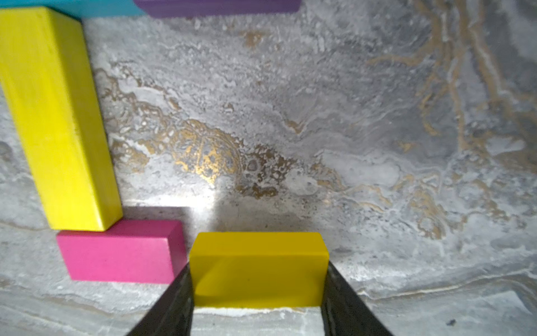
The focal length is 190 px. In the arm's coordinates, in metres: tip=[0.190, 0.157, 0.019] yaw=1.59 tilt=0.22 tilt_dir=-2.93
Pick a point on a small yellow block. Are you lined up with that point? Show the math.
Small yellow block: at (258, 268)
Where the gripper would land: (262, 271)
Error right in the image ≈ -0.001 m
Error up in the image ≈ 0.011 m
Image right, in the arm's axes = (cos(yaw), sin(yaw)) = (cos(1.59), sin(1.59)) = (-0.019, 1.000)
Image up, in the arm's axes = (-sin(yaw), cos(yaw)) = (-1.000, -0.019)
Move = error right × image right + error up × image up = -0.001 × (-0.019, 1.000) + 0.011 × (-1.000, -0.019) = (-0.011, -0.001) m
Goal = tip + move = (0.190, 0.157) + (-0.011, -0.001) = (0.179, 0.156) m
Length of the move = √((-0.011)² + (-0.001)²) = 0.011 m
Lined up (within 0.02 m)? 0.011 < 0.02, so yes
